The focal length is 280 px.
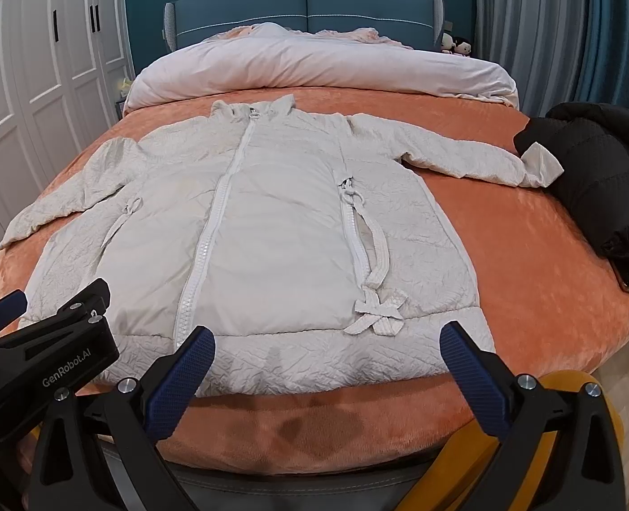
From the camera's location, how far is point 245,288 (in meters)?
0.198

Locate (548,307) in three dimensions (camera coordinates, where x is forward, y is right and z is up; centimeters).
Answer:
(20.5, 24.0, -5.7)

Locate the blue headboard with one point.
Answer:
[303,3]

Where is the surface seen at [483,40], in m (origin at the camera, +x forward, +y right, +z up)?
(1.266, 1.225, 1.575)

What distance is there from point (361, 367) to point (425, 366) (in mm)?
42

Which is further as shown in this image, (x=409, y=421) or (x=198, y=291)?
(x=198, y=291)

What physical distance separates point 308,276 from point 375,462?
0.153 metres

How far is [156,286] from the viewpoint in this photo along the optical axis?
201 millimetres

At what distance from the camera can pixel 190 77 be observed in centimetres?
81.1

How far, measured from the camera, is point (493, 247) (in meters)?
0.269

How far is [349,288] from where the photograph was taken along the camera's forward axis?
7.79 inches

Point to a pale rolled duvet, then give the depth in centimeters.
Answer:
(317,66), 77.6 centimeters

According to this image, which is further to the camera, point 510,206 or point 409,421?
point 510,206

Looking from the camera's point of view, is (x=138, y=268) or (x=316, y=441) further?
(x=138, y=268)

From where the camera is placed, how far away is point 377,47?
0.764 m

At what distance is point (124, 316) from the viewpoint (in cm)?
17.8

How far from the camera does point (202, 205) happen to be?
0.284 m

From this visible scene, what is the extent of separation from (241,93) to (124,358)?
94.9 cm

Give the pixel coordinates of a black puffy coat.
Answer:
(612,187)

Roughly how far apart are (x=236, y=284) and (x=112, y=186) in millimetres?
378
